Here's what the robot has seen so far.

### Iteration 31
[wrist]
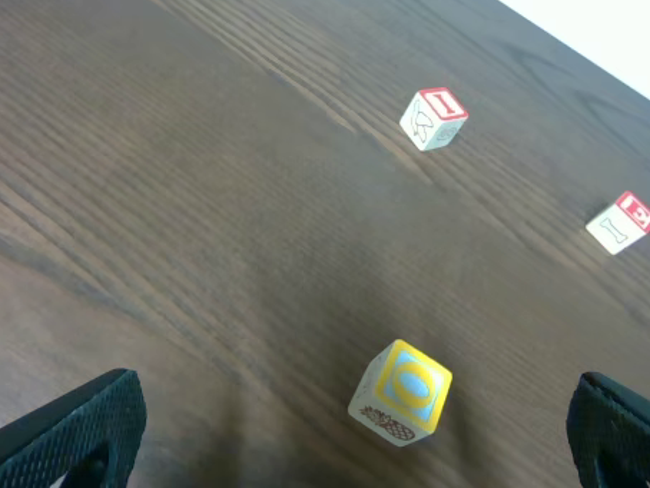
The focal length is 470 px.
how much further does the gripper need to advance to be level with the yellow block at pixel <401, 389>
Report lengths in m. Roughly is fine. 0.07 meters

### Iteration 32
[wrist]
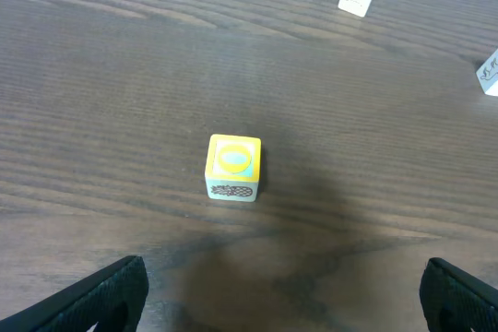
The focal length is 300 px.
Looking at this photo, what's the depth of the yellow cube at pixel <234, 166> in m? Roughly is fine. 0.17 meters
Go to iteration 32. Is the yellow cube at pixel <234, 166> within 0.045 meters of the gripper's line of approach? yes
